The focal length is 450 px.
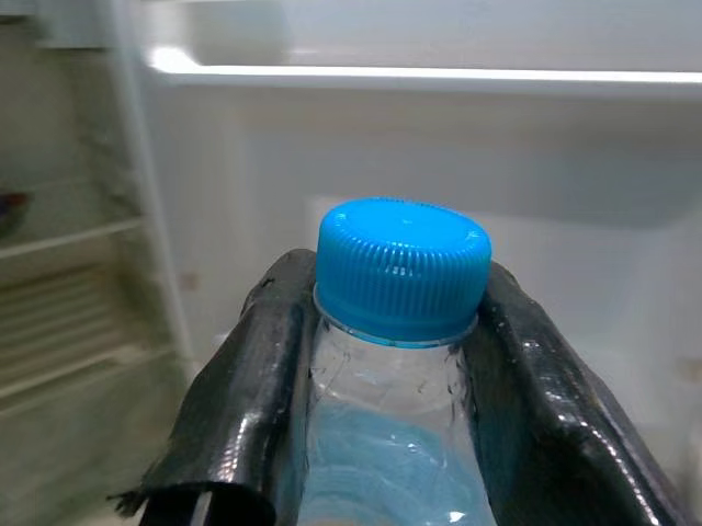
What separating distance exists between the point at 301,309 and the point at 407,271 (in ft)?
0.06

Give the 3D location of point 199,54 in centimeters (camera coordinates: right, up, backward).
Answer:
(-9.7, 13.2, -28.6)

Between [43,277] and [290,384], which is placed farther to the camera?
[43,277]

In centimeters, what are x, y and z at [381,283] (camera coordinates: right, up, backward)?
(0.5, -0.4, -6.6)

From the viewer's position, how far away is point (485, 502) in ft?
0.25

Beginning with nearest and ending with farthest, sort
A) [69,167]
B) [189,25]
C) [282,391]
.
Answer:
[282,391], [189,25], [69,167]

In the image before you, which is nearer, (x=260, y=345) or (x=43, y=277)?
(x=260, y=345)

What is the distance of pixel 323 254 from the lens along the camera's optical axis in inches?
2.87

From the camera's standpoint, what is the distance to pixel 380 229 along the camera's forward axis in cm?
7.1

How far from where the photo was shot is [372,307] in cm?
6.8

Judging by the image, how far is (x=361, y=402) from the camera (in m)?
0.07

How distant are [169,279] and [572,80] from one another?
29.2 cm

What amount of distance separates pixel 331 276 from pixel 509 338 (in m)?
0.03

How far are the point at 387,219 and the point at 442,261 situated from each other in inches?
0.56

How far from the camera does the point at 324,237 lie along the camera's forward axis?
0.07 m

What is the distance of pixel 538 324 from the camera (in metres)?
0.07

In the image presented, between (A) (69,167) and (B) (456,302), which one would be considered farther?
(A) (69,167)

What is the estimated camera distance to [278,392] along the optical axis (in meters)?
0.06

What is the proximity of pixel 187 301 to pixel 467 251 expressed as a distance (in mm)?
323

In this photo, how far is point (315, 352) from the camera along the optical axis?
0.243 ft

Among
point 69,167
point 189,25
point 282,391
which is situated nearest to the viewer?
point 282,391

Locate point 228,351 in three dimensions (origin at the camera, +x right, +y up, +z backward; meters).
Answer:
(-0.017, -0.013, -0.063)

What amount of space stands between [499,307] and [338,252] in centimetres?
2.8
